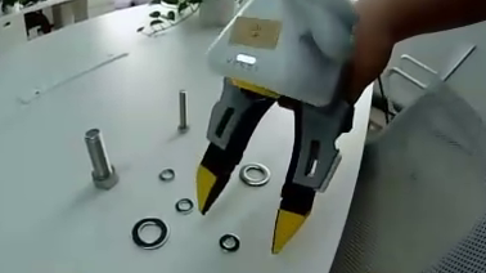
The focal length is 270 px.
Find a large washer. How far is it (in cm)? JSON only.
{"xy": [148, 232], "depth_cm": 24.2}
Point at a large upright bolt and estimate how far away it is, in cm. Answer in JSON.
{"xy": [99, 160], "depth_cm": 26.3}
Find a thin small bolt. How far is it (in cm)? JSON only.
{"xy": [181, 110], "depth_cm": 35.2}
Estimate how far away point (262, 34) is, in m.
0.116
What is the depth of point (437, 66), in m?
1.477
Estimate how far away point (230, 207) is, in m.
0.270
